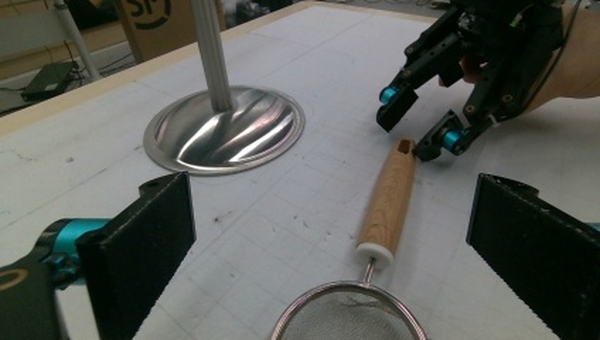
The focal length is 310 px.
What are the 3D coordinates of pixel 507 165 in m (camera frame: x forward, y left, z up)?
(0.242, -0.164, 0.004)

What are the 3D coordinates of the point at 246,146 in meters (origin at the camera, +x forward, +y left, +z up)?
(0.259, 0.045, 0.020)

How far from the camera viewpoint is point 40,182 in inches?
9.37

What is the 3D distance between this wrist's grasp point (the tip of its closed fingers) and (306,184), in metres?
0.12

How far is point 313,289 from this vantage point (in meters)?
0.16

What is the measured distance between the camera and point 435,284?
169 mm

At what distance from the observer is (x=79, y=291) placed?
6.68 inches

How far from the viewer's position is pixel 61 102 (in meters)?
0.34

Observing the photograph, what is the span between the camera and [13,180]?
0.24 meters

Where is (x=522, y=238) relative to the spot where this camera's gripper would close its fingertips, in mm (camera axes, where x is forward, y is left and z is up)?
(-40, -44, -9)

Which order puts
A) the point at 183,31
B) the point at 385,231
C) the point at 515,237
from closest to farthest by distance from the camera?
the point at 515,237, the point at 385,231, the point at 183,31

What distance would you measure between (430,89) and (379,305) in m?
0.26

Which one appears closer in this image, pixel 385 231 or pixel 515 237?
pixel 515 237

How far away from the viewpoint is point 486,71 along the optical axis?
215 millimetres

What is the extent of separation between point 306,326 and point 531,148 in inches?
9.44

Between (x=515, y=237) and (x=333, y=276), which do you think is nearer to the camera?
(x=515, y=237)

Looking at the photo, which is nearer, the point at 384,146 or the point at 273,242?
the point at 273,242

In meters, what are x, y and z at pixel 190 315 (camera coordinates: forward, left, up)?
(0.159, 0.057, -0.075)

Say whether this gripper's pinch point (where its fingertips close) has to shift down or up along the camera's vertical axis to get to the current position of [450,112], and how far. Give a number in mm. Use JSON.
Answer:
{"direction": "up", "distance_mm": 50}

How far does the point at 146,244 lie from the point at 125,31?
190.7 cm

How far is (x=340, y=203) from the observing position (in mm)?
216

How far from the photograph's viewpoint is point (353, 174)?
0.778 feet

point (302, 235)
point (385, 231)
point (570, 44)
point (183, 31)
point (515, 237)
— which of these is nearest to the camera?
point (515, 237)

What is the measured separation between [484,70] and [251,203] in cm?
19.0

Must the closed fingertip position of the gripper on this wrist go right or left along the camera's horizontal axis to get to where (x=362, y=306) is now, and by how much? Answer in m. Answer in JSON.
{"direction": "right", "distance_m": 0.023}

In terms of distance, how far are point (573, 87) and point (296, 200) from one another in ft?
0.75

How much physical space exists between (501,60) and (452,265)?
14.4cm
